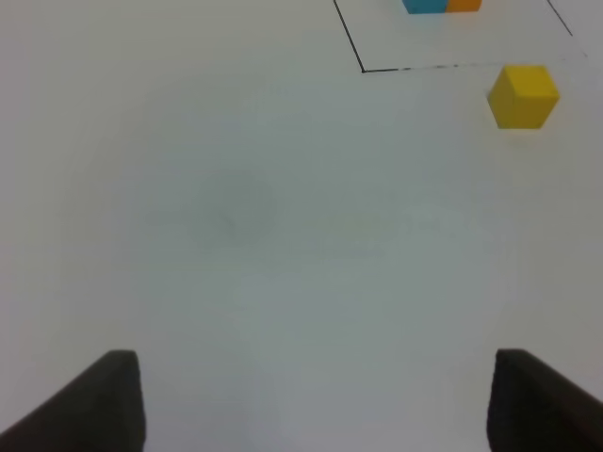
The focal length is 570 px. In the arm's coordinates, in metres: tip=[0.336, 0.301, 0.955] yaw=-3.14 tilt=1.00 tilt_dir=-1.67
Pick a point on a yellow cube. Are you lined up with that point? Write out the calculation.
Yellow cube: pixel (523, 97)
Spot straight below the gripper: below the image
Offset right in the image: about 0.210 m
Offset up in the image: about 0.313 m
Image right, in the arm's axes = (cos(yaw), sin(yaw)) = (cos(-3.14), sin(-3.14)) = (-1.000, -0.002)
Image up, in the arm's axes = (-sin(yaw), cos(yaw)) = (0.002, -1.000)
Move = offset right * image right + offset up * image up = 0.210 * (-1.000, -0.002) + 0.313 * (0.002, -1.000) = (-0.209, -0.313) m
Goal = tip + move = (0.336, 0.301) + (-0.209, -0.313) = (0.127, -0.012) m
Length of the move = sqrt((-0.209)^2 + (-0.313)^2) = 0.376 m
Lined up (within 0.02 m)? 0.376 >= 0.02, so no
